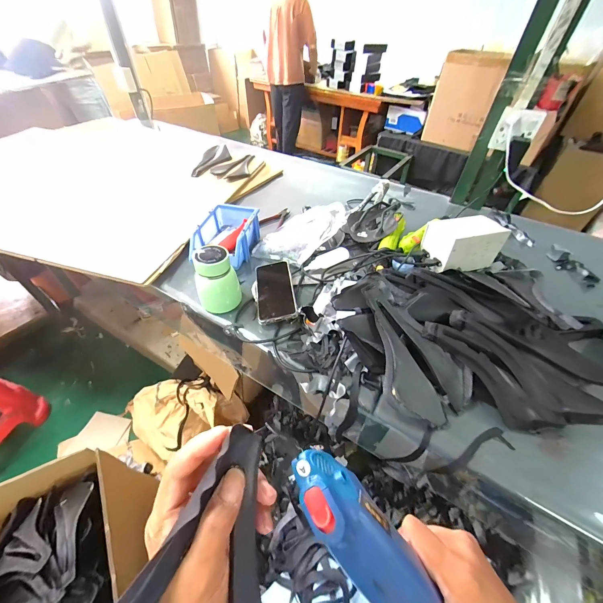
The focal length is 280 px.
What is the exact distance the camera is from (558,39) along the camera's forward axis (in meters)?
0.59

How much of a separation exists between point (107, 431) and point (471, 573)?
1.43 meters

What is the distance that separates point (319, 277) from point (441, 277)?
251mm

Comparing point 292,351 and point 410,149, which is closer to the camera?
point 292,351

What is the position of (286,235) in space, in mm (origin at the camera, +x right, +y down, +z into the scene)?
(-36, -161, 681)

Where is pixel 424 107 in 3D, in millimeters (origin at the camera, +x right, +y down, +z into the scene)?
(997, -1575, 2264)

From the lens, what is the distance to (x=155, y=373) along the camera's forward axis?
155.6 cm

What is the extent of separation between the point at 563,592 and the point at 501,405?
810 millimetres

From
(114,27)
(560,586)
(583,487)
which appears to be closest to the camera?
(583,487)

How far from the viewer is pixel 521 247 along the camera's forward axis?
2.472ft

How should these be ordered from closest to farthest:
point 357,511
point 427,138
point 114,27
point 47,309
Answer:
point 357,511 < point 114,27 < point 47,309 < point 427,138

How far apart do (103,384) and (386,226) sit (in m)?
1.55

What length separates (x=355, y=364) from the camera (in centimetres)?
48.7

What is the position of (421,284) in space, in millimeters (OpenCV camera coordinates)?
(246, -36, 569)

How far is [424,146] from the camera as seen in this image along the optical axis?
7.294 ft

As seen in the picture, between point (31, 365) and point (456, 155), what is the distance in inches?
119.57

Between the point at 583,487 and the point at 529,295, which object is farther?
the point at 529,295

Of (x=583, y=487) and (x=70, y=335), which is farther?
(x=70, y=335)

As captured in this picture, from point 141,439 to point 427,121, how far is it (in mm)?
2853

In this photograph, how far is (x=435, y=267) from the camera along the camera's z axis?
25.18 inches

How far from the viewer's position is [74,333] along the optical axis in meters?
1.56

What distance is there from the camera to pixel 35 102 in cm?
151.0

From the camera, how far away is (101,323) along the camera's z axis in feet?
4.83
